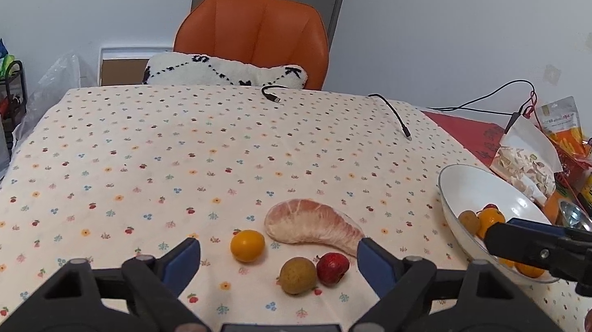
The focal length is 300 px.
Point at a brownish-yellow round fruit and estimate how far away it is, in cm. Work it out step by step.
Position in the image: (298, 276)
Edges: (279, 279), (316, 271)
Span in pixels = sqrt((316 - 279)^2 + (279 - 271)^2) = 38 px
Actual span ≈ 2.6 cm
Distance from the camera = focal length * actual span / span in pixels = 300 * 2.6 / 38 = 20.5 cm
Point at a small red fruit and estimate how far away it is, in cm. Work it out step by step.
Position in the image: (332, 265)
Edges: (320, 281), (341, 253)
Span in pixels = sqrt((341 - 320)^2 + (281 - 253)^2) = 35 px
Actual span ≈ 2.5 cm
Distance from the camera = focal length * actual span / span in pixels = 300 * 2.5 / 35 = 21.4 cm
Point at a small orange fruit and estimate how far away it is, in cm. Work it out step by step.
Position in the image: (248, 243)
Edges: (230, 245), (264, 245)
Span in pixels = 264 - 230 = 34 px
Actual span ≈ 2.5 cm
Distance from the camera = focal length * actual span / span in pixels = 300 * 2.5 / 34 = 22.1 cm
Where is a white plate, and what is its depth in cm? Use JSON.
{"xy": [466, 186], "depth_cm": 34.2}
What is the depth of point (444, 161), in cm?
44.0
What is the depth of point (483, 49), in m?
0.847
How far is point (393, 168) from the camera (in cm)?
38.1
